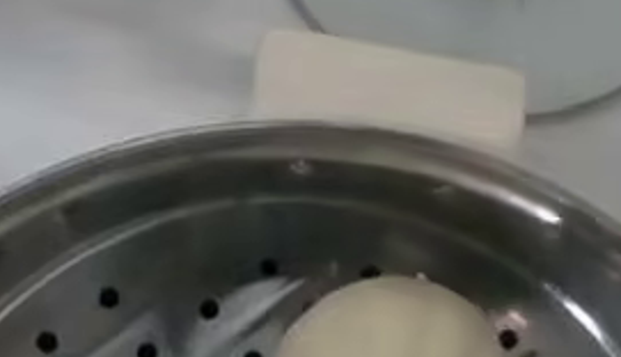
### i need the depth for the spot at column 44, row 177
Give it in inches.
I'd say 8.8 in.

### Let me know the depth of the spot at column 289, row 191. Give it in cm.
The depth is 25.7 cm.

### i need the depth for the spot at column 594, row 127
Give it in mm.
Somewhere near 421 mm.

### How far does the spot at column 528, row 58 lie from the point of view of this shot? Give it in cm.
Its depth is about 42.8 cm.

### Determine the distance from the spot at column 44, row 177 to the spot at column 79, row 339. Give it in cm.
Straight line: 5.9 cm.

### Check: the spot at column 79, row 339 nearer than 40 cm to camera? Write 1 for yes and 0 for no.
1

